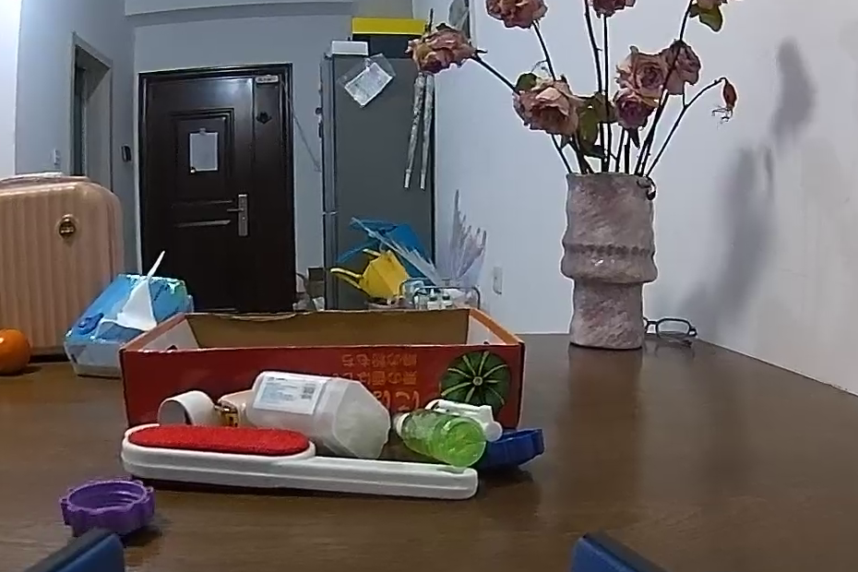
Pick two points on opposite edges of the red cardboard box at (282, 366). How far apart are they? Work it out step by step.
Actual span ≈ 32.4 cm
Opposite edges: (121, 365), (522, 368)
Span in pixels = sqrt((522 - 121)^2 + (368 - 365)^2) = 401 px
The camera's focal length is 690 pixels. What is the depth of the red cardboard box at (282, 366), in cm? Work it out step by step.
Distance from the camera = focal length * actual span / span in pixels = 690 * 32.4 / 401 = 55.8 cm
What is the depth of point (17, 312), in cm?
84.4
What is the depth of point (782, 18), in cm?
67.3
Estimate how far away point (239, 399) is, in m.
0.508
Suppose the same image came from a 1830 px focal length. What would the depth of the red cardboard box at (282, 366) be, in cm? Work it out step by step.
Distance from the camera = focal length * actual span / span in pixels = 1830 * 32.4 / 401 = 147.9 cm
